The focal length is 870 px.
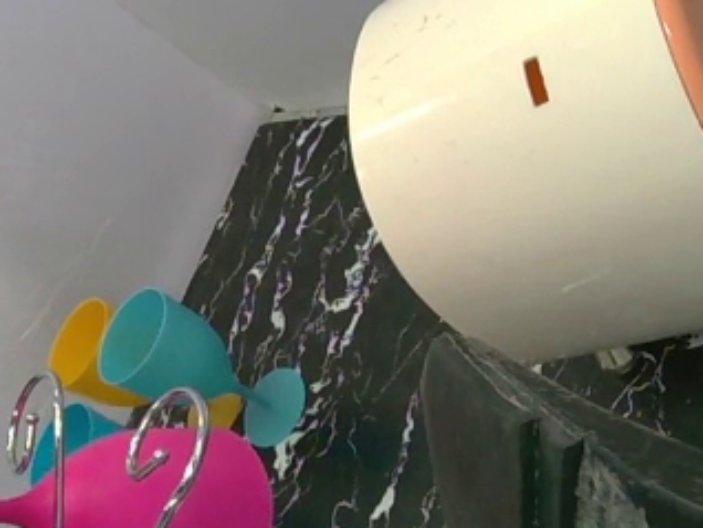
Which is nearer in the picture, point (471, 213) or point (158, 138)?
point (471, 213)

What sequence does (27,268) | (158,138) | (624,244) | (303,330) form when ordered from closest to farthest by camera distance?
(624,244) < (303,330) < (27,268) < (158,138)

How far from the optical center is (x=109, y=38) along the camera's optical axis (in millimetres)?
916

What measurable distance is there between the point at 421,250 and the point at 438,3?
128 mm

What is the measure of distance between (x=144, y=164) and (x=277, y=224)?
0.575 feet

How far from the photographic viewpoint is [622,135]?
1.236ft

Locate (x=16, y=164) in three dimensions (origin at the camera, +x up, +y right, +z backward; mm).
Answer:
(102, -344, -856)

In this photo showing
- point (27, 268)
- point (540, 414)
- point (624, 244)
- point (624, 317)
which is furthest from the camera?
point (27, 268)

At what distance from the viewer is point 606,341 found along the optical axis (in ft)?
1.60

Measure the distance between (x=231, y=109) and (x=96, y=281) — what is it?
26.6 cm

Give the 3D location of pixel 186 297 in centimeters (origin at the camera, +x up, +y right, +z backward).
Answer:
(-3.7, -18.5, -96.2)

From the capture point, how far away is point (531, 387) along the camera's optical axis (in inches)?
4.66

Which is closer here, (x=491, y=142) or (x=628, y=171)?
(x=628, y=171)

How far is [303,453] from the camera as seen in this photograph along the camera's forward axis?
732mm

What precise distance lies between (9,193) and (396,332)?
42.4 cm

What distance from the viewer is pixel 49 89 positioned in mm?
875

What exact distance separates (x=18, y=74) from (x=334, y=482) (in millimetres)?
516

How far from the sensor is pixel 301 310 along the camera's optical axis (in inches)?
32.27

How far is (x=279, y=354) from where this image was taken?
81.0 centimetres

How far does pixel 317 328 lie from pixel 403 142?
37.8cm

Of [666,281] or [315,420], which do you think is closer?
[666,281]

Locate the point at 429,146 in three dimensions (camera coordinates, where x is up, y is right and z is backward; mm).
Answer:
(57, 37, -433)

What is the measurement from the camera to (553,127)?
0.39 meters
